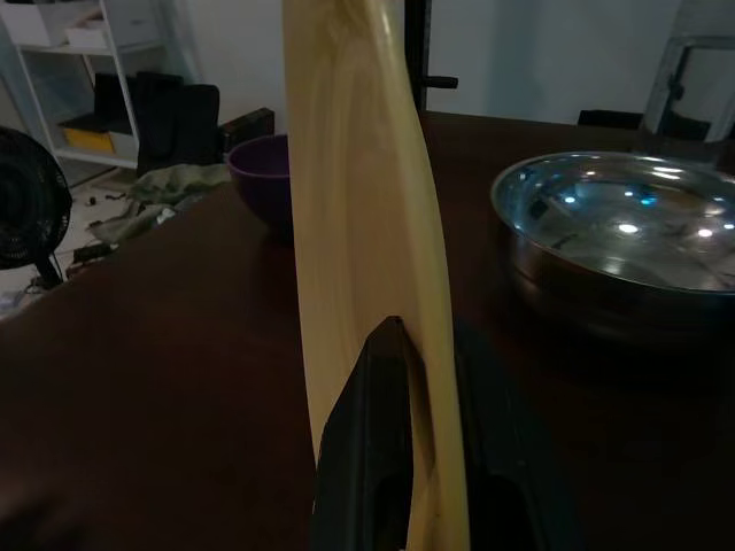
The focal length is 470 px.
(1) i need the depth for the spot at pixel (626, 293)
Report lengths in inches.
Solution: 7.8 in.
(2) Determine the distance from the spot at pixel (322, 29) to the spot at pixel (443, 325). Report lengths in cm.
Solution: 9.8 cm.
